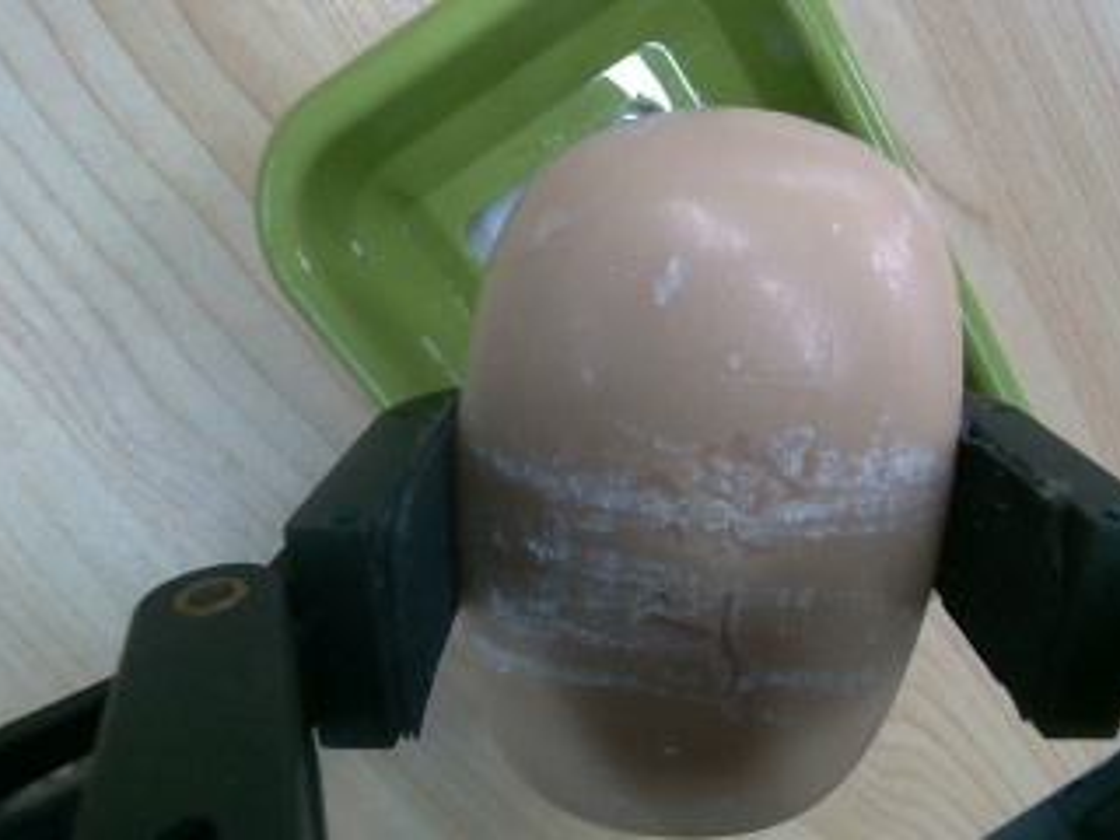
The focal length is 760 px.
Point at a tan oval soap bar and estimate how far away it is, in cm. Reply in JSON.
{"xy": [708, 400], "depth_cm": 6.6}
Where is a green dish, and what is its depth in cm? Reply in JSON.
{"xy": [407, 148], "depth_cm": 12.7}
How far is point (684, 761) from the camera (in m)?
0.078
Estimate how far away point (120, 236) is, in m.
0.137
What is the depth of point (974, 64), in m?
0.149
